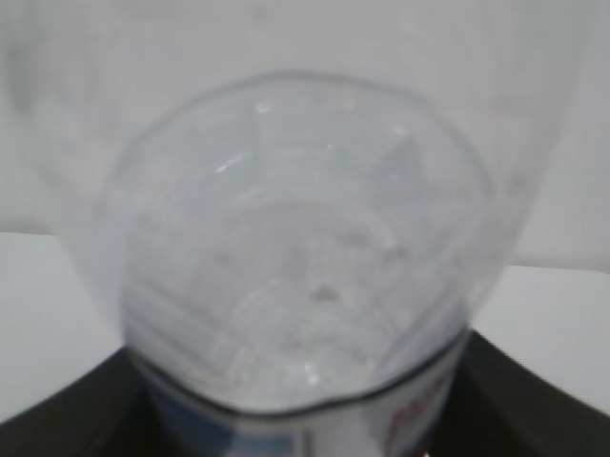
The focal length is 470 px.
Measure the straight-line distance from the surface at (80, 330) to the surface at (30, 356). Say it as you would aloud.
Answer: Four centimetres.
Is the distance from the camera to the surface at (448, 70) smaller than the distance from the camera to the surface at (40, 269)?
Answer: Yes.
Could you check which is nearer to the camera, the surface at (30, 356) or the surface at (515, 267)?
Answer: The surface at (30, 356).
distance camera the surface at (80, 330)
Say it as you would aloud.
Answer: Thirty-eight centimetres.
